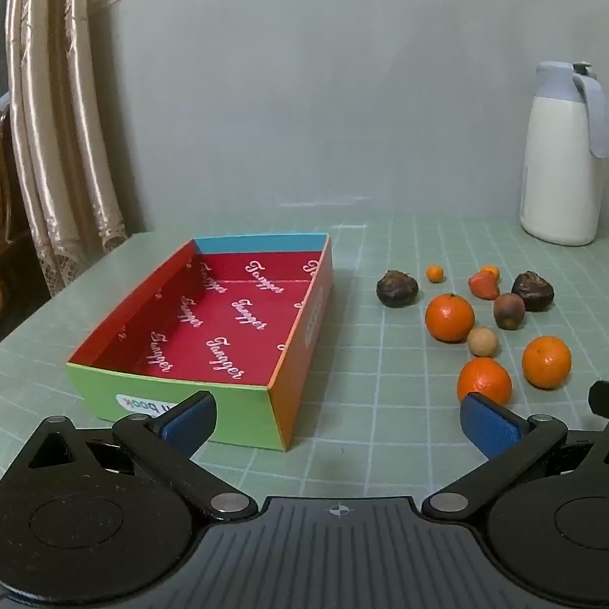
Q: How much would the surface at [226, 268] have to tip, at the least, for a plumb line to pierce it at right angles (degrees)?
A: 87
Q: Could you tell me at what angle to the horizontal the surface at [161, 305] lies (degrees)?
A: 86
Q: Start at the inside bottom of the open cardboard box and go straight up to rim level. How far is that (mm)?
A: 56
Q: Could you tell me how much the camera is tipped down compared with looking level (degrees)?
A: 31
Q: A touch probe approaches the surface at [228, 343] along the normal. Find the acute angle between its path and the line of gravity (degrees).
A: 0
